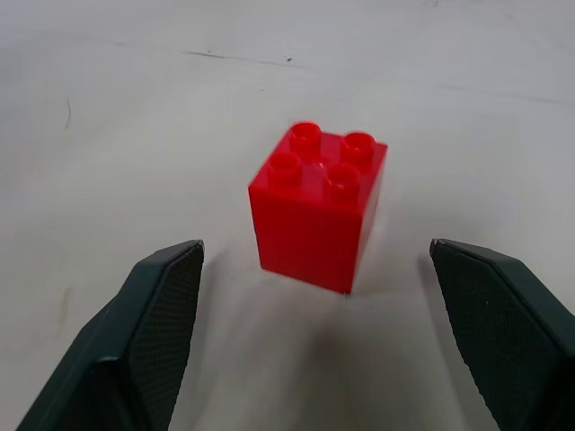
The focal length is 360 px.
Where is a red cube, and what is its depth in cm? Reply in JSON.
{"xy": [319, 206], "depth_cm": 8.8}
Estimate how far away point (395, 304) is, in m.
0.105
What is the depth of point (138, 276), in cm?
7.0
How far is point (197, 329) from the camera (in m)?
0.103
